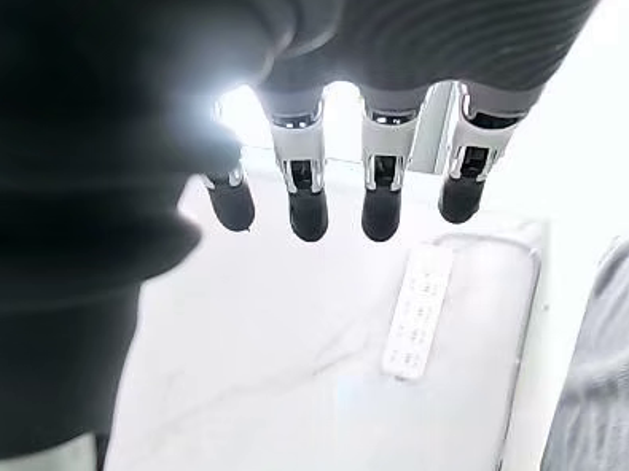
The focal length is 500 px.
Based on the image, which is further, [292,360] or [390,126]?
[292,360]

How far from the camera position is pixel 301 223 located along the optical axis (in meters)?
0.182

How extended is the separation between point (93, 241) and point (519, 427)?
696 millimetres

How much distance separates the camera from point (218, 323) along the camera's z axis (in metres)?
0.886

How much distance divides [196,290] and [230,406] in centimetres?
21.4

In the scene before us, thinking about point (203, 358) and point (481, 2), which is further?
point (203, 358)

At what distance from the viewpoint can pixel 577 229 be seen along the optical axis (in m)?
0.613

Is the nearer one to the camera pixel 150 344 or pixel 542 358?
pixel 542 358

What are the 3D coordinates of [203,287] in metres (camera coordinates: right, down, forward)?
(-0.198, 0.095, 0.903)

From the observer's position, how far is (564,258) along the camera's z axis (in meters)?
0.633

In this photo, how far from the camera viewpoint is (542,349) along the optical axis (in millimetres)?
630

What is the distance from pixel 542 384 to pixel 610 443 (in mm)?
257

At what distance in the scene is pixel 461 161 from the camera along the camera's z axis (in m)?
0.151

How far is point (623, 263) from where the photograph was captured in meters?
0.416

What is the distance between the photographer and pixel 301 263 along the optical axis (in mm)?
880

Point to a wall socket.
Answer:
(414, 314)

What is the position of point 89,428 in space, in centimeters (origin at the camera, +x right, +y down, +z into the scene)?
(-3.2, 2.8, 7.1)

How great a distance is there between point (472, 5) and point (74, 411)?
0.251ft
